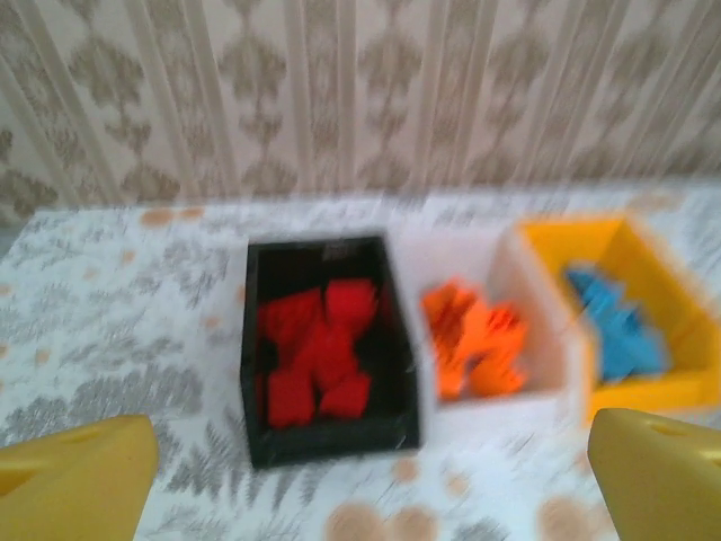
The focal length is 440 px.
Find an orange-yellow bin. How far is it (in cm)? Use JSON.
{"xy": [612, 242], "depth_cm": 42.7}
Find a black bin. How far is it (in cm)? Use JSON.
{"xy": [284, 269], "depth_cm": 39.3}
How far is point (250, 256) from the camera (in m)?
0.368
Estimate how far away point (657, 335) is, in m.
0.384
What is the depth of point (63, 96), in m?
0.438
